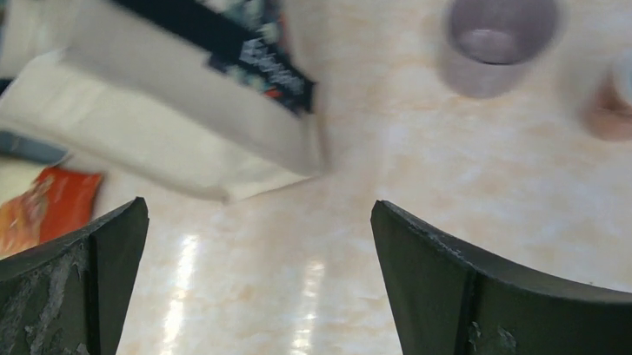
Input: How far left/right must the TCP travel to sit in line with the upright lilac mug at column 496, row 29? [centimeters] Format: JSON Positive means left.
Output: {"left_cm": -24.6}
Input: Given the gripper's current pointing direction, how far ahead of the fingertips is the upright lilac mug at column 496, row 29? [centimeters] Format: JSON
Output: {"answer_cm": 27.8}
Input: In gripper-forward terms, how far away is the terracotta cup at column 614, row 102 from the tips? [centimeters] Format: JSON
Output: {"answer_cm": 14.2}
Input: Could you work out how far sideways the hand needs to shift to line up with the terracotta cup at column 614, row 102? [centimeters] Format: JSON Count left as positive.
Output: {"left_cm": -27.8}
